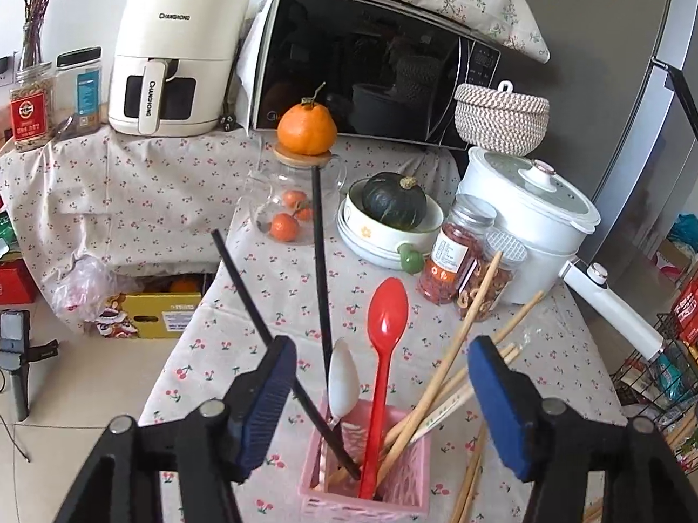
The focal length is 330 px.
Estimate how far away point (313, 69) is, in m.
0.45
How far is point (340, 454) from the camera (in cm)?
18.8
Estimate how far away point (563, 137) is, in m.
0.64
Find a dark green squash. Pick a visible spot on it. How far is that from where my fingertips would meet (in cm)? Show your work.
Where the fingertips would meet: at (380, 344), depth ≈ 13.1 cm
Dark green squash: at (396, 210), depth ≈ 45.7 cm
Forward = object depth - fingertip depth = 45.7 - 13.1 = 32.6 cm
Right of the fingertips ≈ 2.2 cm
Down from the fingertips ≈ -10.0 cm
Total distance = √(forward² + right² + down²) = √(32.6² + 2.2² + (-10.0)²) = 34.2 cm
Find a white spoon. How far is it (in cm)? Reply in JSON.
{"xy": [343, 378], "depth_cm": 18.1}
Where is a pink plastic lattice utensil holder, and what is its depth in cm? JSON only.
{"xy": [405, 488], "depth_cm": 18.6}
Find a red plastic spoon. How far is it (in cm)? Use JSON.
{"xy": [383, 367], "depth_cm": 20.0}
